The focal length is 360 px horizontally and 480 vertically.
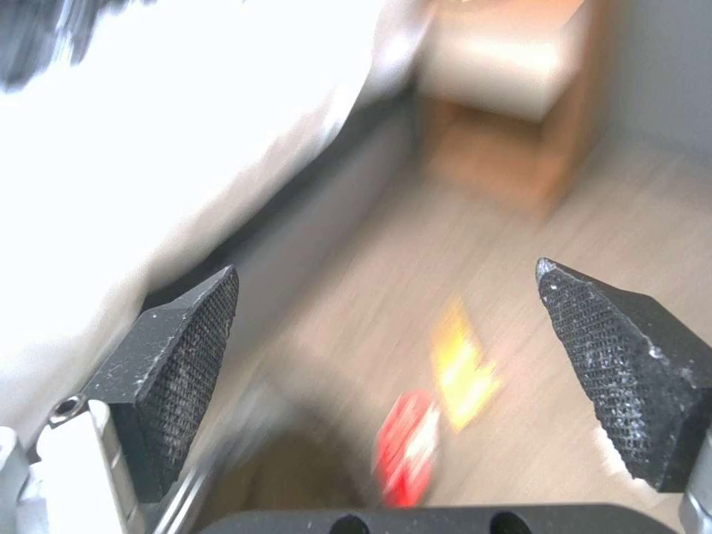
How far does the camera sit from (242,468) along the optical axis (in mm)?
435

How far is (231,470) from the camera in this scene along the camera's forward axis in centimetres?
43.5
